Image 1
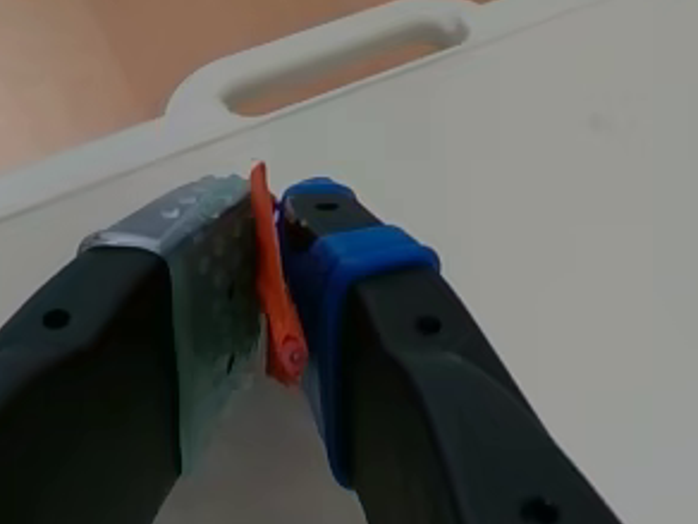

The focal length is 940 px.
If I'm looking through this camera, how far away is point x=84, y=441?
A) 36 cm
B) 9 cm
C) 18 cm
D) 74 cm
B)
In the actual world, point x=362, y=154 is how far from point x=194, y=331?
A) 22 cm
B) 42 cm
A)
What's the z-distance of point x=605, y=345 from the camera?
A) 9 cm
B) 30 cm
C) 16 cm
B)
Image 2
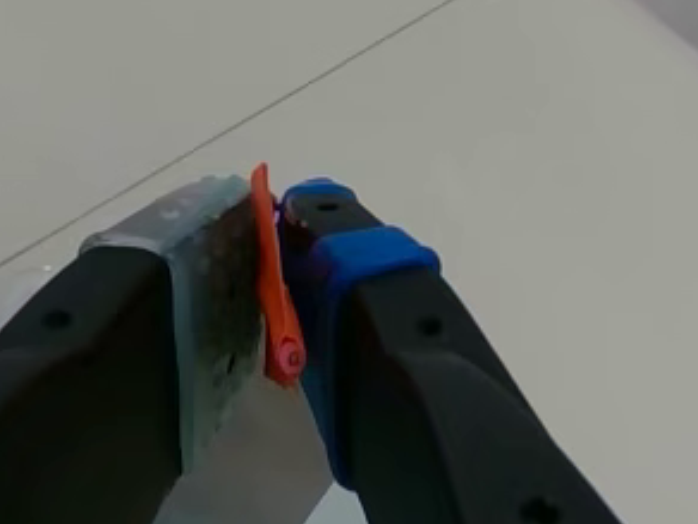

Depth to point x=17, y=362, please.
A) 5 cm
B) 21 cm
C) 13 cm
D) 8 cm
D)
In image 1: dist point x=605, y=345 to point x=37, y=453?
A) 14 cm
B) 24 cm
B)
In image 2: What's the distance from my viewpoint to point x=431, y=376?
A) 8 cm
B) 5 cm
A)
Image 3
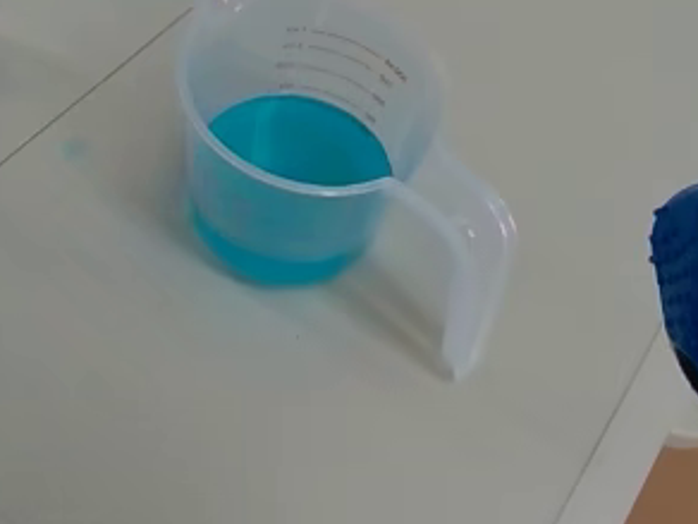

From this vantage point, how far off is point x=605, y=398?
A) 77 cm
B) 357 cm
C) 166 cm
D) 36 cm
D)
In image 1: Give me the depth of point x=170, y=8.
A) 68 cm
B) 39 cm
A)
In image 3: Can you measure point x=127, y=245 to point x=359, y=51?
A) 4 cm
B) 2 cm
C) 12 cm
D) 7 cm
C)
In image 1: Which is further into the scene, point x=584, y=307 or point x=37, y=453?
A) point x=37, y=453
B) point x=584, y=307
B)
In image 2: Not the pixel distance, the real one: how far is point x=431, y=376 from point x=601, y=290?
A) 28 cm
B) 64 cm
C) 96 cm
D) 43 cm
A)
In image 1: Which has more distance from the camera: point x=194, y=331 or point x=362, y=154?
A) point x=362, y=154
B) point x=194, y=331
A)
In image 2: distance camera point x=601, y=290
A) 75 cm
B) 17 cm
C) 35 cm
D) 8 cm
C)
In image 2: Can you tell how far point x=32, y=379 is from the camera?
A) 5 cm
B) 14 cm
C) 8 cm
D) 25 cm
C)
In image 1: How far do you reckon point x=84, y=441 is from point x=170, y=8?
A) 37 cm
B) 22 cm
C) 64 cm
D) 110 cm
C)
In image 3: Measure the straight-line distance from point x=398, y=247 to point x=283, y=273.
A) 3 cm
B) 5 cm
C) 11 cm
B)
